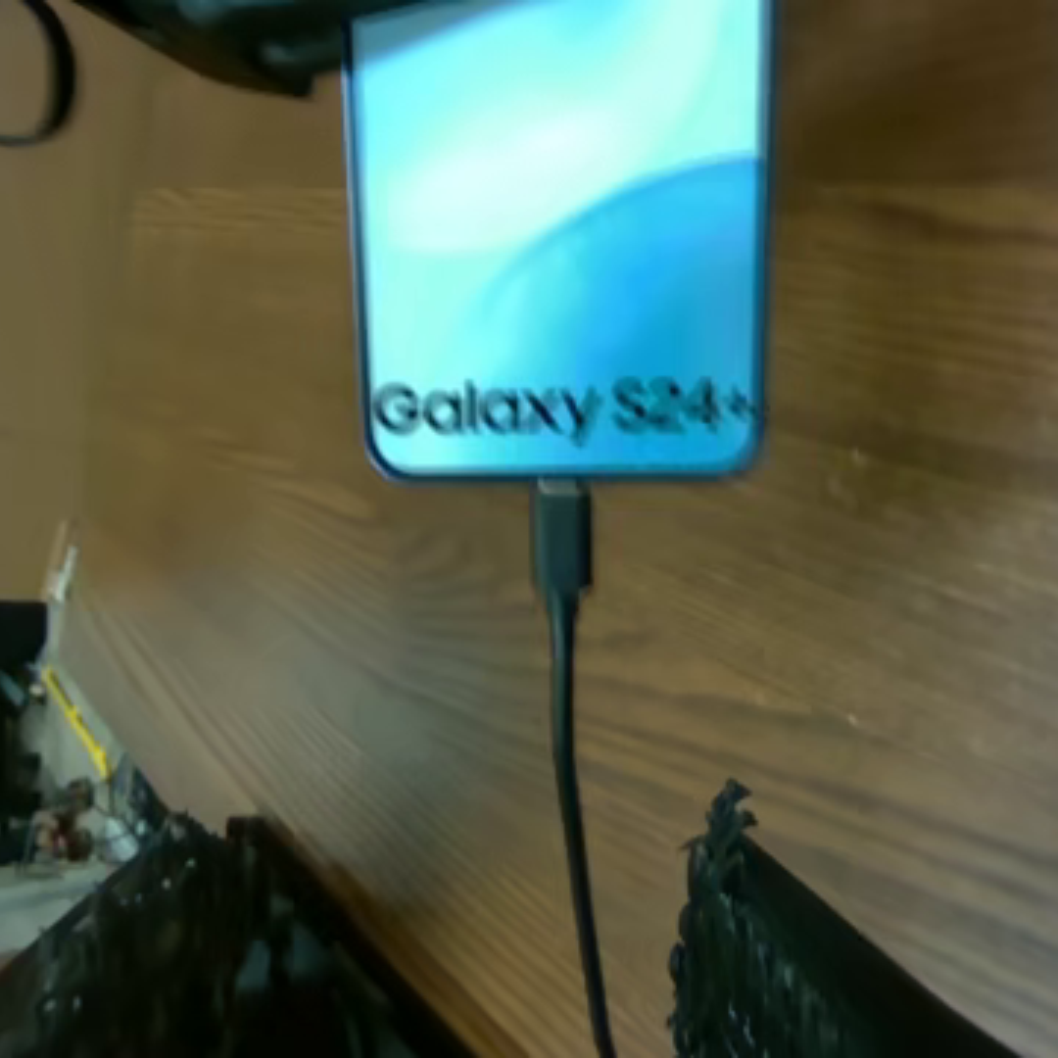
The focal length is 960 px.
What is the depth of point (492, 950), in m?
0.404
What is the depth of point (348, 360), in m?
0.528
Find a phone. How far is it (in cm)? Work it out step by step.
Pixel: (559, 207)
Opposite edges: (354, 240), (765, 240)
Apparent span = 765 - 354 = 411 px
Actual span ≈ 7.4 cm
Distance from the camera = focal length * actual span / apparent span = 960 * 7.4 / 411 = 17.3 cm
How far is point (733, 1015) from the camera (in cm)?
8.4
